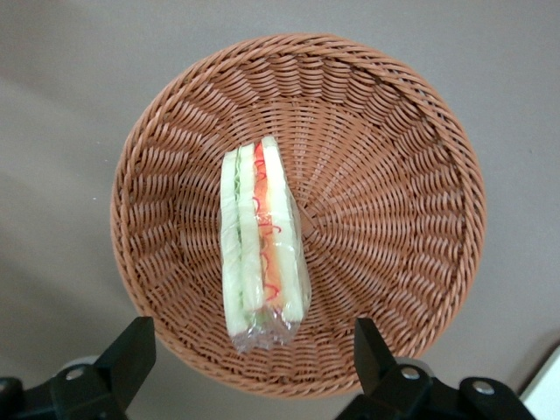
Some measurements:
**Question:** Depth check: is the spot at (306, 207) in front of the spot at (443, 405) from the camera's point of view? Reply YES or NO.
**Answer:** NO.

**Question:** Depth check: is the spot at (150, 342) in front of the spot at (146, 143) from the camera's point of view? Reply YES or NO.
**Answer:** YES.

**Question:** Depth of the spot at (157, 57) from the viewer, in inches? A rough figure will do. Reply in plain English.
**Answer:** The depth is 12 inches.

